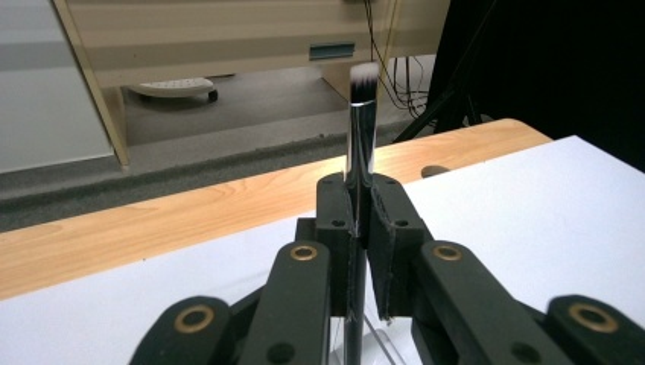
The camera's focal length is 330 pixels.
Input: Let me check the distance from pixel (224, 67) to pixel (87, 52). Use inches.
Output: 17.1 inches
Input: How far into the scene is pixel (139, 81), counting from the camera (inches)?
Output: That's 45.9 inches.
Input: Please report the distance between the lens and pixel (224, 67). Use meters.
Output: Estimated at 1.268 meters.
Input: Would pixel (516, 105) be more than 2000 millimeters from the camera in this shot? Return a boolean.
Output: false
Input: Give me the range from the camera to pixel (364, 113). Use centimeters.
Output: 8.7 centimeters or so.
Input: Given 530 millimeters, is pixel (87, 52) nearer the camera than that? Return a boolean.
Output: false
